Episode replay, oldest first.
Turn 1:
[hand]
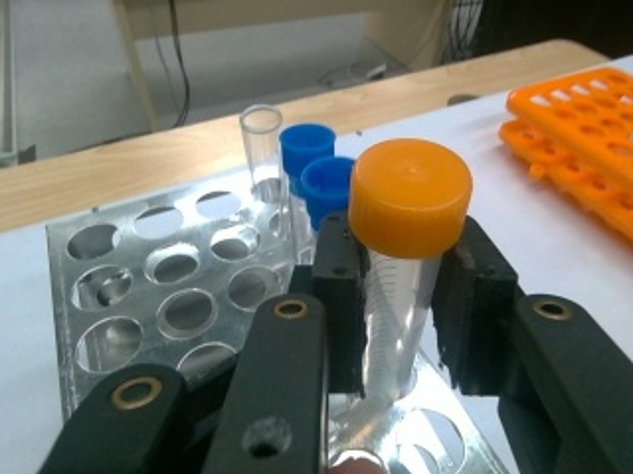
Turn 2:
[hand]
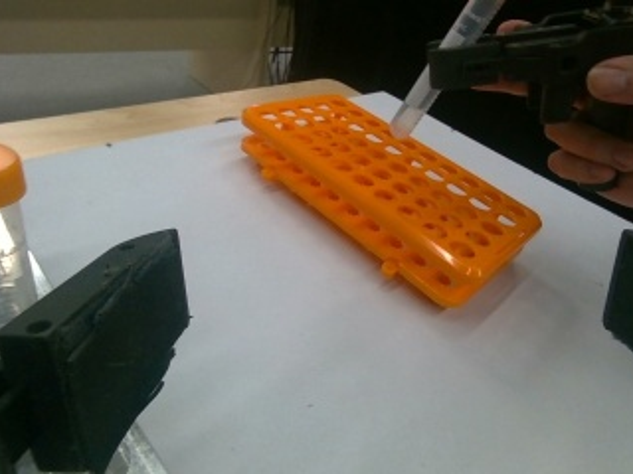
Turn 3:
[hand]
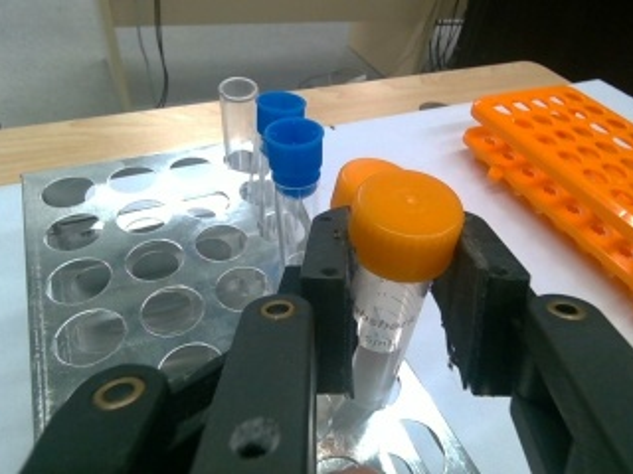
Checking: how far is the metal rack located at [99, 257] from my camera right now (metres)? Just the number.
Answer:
0.151
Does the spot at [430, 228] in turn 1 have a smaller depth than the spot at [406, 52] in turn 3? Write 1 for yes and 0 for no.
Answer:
1
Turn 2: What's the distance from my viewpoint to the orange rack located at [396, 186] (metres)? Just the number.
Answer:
0.325
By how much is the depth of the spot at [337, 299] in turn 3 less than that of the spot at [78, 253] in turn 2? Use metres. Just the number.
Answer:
0.201
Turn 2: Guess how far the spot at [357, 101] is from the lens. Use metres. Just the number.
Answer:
0.575
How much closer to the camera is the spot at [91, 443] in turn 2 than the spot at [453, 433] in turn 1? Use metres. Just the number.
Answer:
0.052
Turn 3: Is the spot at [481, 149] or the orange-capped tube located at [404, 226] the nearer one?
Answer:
orange-capped tube located at [404, 226]
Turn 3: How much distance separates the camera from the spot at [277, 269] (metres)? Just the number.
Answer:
0.156
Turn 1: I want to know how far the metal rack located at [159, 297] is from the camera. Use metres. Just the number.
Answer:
0.146
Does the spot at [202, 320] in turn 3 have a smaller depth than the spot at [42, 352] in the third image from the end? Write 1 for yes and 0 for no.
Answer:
1
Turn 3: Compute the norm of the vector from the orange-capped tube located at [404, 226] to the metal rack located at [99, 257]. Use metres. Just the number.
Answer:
0.114
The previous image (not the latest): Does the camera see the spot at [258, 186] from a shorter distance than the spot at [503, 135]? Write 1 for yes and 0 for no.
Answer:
1
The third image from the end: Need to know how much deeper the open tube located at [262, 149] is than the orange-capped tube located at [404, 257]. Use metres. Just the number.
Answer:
0.081
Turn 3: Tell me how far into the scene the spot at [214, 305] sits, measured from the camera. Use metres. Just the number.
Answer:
0.142
